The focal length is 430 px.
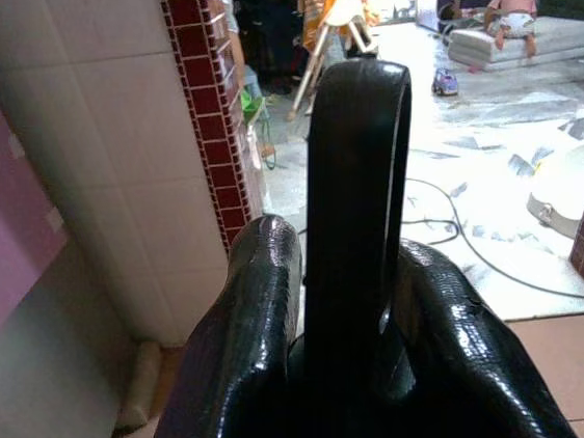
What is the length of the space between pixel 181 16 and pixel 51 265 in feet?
1.62

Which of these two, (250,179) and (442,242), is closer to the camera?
(250,179)

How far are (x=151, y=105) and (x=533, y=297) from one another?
107.7cm

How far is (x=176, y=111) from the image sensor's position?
80.8 centimetres

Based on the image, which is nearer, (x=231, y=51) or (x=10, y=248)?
(x=10, y=248)

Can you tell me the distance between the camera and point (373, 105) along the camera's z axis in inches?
2.50

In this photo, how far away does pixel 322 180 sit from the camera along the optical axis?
2.59 inches

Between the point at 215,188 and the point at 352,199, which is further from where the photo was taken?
the point at 215,188

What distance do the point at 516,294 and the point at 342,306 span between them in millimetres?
1267

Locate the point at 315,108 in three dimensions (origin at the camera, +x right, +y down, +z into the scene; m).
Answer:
(0.004, -0.018, 0.069)

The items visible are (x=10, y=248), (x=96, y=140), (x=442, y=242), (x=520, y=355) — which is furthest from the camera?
(x=442, y=242)

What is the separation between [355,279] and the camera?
0.07 meters

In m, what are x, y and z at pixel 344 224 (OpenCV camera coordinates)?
(0.008, 0.001, 0.065)

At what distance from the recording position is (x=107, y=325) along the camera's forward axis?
93.3cm

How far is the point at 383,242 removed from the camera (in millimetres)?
65

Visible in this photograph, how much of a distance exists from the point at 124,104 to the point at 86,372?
520 mm

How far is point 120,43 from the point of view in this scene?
0.75 metres

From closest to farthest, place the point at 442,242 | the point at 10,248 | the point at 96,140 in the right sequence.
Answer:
the point at 10,248 → the point at 96,140 → the point at 442,242

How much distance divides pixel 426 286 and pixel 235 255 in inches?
1.37

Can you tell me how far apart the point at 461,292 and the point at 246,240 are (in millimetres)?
40

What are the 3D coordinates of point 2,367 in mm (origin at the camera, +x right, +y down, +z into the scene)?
(-418, 216, 628)

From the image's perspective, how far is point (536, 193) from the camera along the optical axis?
1409mm

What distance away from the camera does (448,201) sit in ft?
5.19
